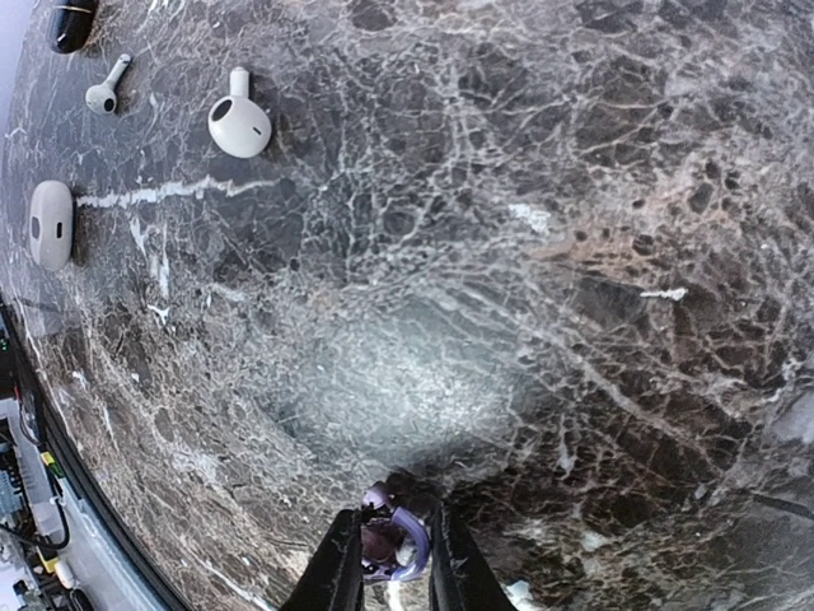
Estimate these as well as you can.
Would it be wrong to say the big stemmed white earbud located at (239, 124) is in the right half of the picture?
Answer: Yes
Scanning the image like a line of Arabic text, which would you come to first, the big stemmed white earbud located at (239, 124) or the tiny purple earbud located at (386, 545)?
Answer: The tiny purple earbud
